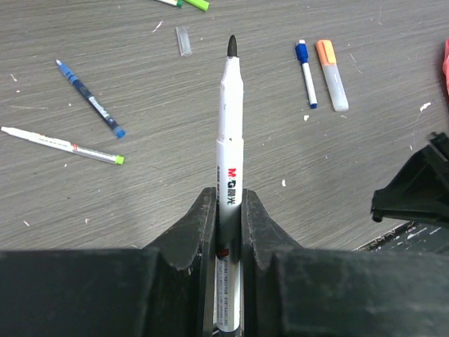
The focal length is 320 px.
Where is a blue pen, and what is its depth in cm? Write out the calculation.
Location: (63, 67)
Edge pixels: (57, 60), (122, 136)
Size in the image = √((122 − 57)² + (136 − 60)²) = 100 px
True size ≈ 12.0 cm
Distance from the camera = focal length × true size / size in the image = 320 × 12.0 / 100 = 38.4 cm
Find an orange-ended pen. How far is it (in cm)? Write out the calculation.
Location: (324, 46)
Edge pixels: (322, 40), (342, 111)
Size in the image = √((342 − 322)² + (111 − 40)²) = 74 px
True size ≈ 11.6 cm
Distance from the camera = focal length × true size / size in the image = 320 × 11.6 / 74 = 50.2 cm
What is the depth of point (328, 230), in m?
0.418
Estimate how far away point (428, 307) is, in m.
0.031
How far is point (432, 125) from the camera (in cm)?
53.0
